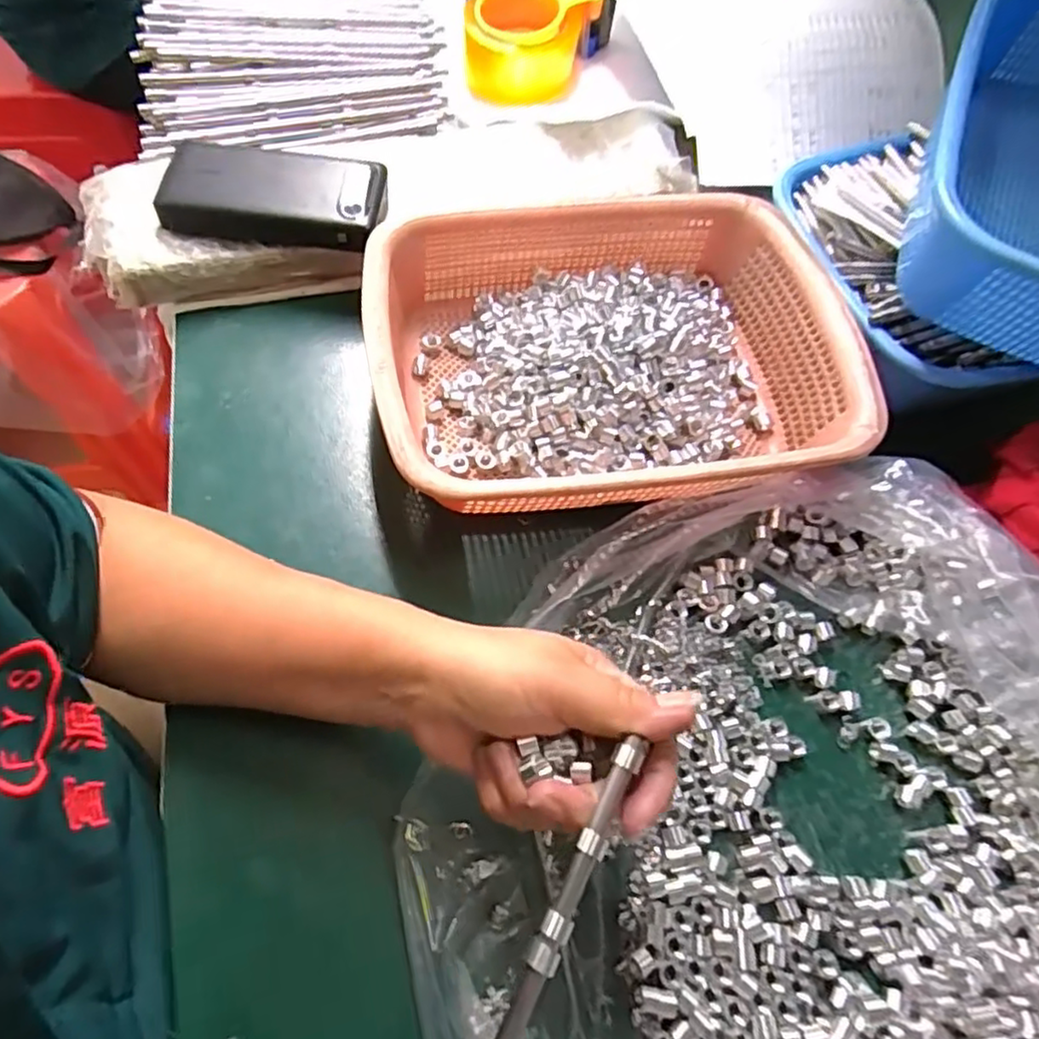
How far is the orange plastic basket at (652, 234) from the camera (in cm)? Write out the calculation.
Edge pixels: (369, 375), (859, 329)
Actual size ≈ 32.2 cm
Size in pixels = sqrt((859 - 369)^2 + (375 - 329)^2) = 492 px
Focal length ≈ 670 px
Distance = focal length * actual size / size in pixels = 670 * 32.2 / 492 = 43.8 cm
